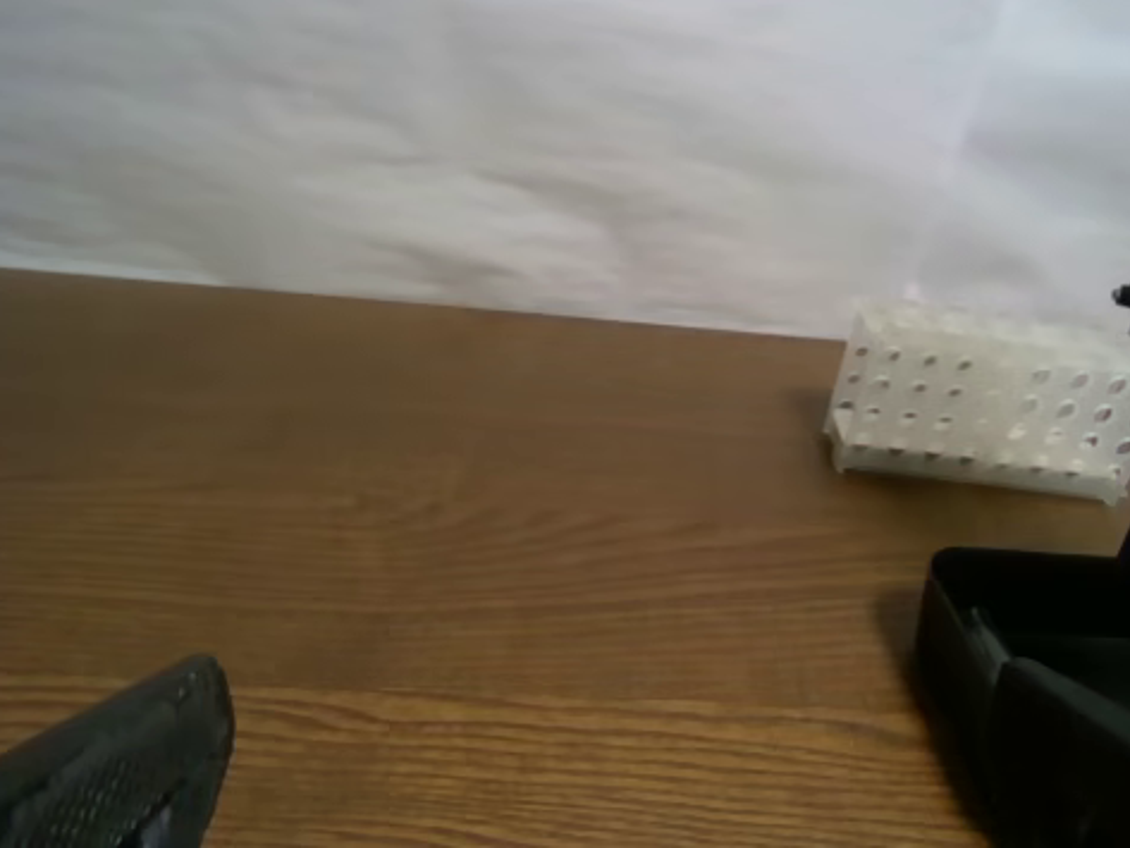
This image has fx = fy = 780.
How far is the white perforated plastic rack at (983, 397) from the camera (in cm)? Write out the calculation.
True span ≈ 10.1 cm
Opposite edges: (990, 483), (1010, 322)
Apparent span = √((1010 - 990)² + (483 - 322)²) = 162 px
Depth = focal length · true span / apparent span = 780 · 10.1 / 162 = 48.6 cm
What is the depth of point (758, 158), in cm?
57.8
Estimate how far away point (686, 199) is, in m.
0.594
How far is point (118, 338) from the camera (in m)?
0.525
